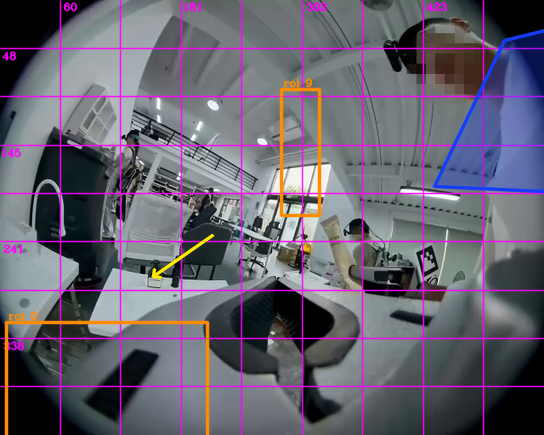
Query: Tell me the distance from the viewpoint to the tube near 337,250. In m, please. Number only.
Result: 0.25
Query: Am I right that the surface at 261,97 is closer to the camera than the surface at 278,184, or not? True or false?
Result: true
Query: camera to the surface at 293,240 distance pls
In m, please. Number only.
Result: 4.90
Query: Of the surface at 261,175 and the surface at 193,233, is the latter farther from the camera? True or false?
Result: false
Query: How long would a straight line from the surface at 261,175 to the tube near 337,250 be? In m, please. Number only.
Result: 7.12
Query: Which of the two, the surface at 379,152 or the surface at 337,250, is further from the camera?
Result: surface at 379,152
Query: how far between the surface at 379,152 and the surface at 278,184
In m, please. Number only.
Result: 4.96
